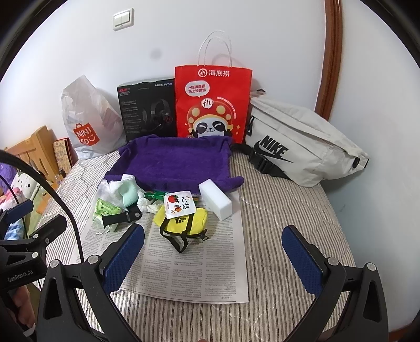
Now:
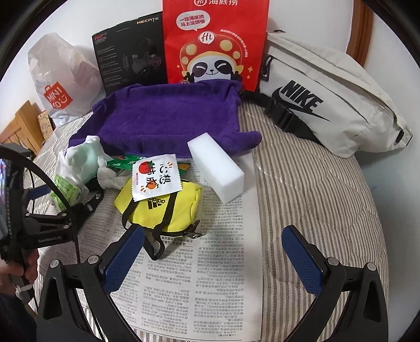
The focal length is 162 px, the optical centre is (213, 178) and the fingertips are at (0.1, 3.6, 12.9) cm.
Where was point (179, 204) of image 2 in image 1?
[195, 219]
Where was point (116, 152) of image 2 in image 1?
[148, 188]
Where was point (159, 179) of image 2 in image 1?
[182, 206]
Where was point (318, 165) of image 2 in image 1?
[285, 195]
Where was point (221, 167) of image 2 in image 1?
[218, 199]
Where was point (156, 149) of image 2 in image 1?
[176, 187]
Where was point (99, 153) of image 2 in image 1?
[137, 188]
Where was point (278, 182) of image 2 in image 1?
[255, 207]
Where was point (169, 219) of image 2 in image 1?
[190, 228]
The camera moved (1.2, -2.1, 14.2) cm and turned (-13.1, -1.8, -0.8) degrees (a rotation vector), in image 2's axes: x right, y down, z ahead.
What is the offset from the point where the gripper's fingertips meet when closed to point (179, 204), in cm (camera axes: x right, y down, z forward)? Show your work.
In image 1: (195, 219)
Lens distortion: small
Corrected for the turn = (195, 219) rotated by (13.1, 1.8, 0.8) degrees = (200, 181)
Shift in y = 181 − 204 = -23 px
Pixels from centre = 181 − 178 = 3 px
Depth = (focal length × move down − pixels from centre × move ahead) / shift = (162 × (-2.1) − 3 × 14.2) / (-23) = (-340.2 − 42.6) / (-23) = -382.8 / (-23) = 16.6 cm
Right of the camera = (x − centre x) × depth / focal length = (179 − 213) × 16.6 / 162 = -3.5 cm
Down from the camera = (y − centre y) × depth / focal length = (204 − 178) × 16.6 / 162 = 2.7 cm
From the fingertips = (right, down, depth) − fingertips = (-3.5, 2.7, 16.6) − (0.1, 3.6, 12.9) = (-3.6, -0.9, 3.7) cm
Is that point where the fingertips would close? no
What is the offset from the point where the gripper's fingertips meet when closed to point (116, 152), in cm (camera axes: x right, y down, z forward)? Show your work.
In image 1: (148, 188)
Lens distortion: too large to triangulate
Depth ≈ 24.7 cm
Right of the camera ≈ -17.2 cm
Down from the camera ≈ -4.6 cm
From the fingertips = (right, down, depth) − fingertips = (-17.2, -4.6, 24.7) − (0.1, 3.6, 12.9) = (-17.3, -8.2, 11.8) cm
Is that point where the fingertips would close? no
